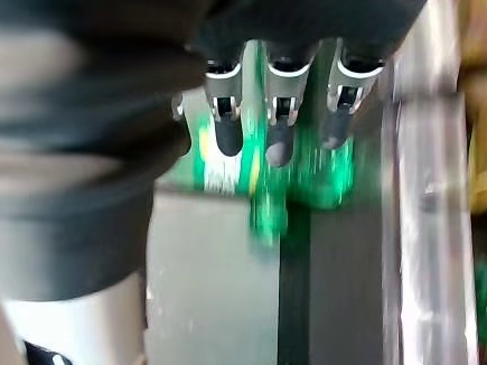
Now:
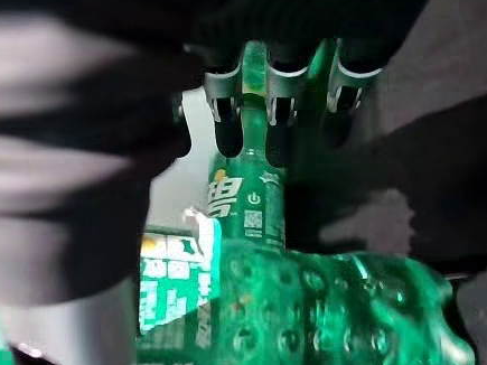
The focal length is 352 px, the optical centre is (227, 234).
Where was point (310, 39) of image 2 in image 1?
on the gripper
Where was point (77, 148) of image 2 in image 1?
on the gripper
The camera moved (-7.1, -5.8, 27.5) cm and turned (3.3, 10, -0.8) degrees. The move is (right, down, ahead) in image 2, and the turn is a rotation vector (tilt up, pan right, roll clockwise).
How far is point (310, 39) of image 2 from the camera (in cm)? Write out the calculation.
Match in image 1: it moves with the camera, so can't triangulate
Estimated depth ~ 7.7 cm
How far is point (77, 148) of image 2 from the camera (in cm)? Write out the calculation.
Match in image 1: it moves with the camera, so can't triangulate
Estimated depth ~ 5.0 cm
